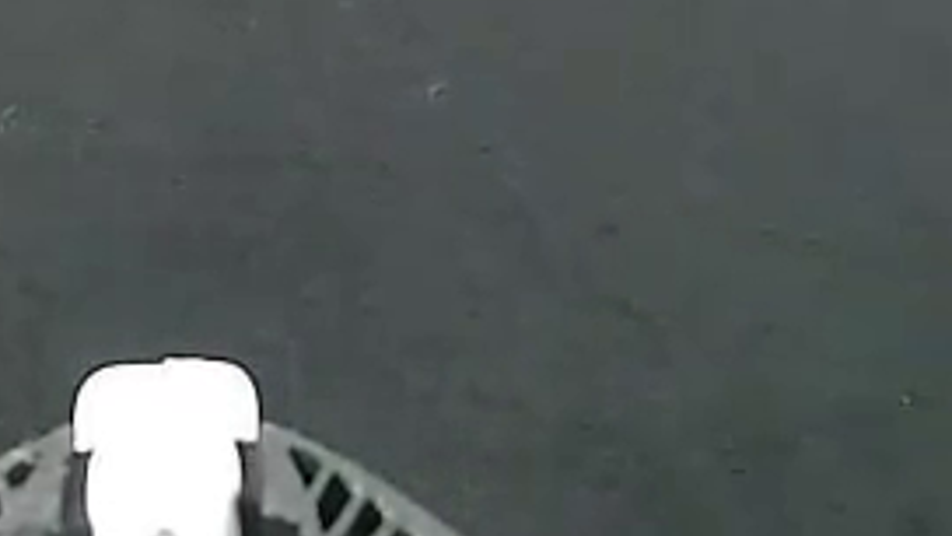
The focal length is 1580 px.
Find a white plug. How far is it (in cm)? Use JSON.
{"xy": [162, 513], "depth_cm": 12.0}
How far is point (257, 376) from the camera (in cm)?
31.2
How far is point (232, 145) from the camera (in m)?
0.352
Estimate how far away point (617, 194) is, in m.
0.339
